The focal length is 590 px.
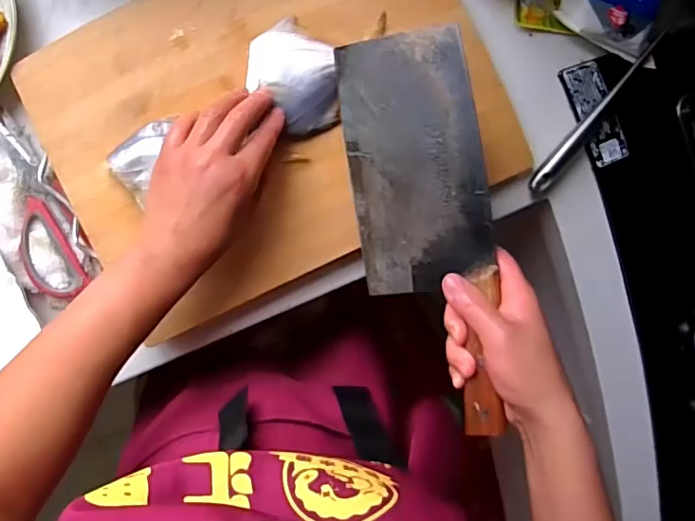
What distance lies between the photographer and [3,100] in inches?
17.32

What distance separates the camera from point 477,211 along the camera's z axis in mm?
409

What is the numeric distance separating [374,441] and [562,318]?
30.9cm

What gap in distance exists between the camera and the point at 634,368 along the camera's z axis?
0.580 meters

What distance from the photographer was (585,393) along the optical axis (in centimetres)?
61.6

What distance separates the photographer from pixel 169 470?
11.03 inches

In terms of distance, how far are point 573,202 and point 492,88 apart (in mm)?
139

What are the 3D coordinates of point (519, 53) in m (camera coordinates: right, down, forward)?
(0.171, -0.202, 0.527)

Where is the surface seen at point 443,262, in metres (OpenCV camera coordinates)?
(0.071, 0.000, 0.424)

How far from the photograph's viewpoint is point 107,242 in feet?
1.498

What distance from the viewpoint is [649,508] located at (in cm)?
61.0

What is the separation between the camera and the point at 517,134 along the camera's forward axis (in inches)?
20.34

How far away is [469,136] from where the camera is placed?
40.3 cm

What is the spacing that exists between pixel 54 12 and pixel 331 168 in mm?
295

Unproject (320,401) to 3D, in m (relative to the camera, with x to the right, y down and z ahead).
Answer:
(-0.020, 0.113, 0.459)
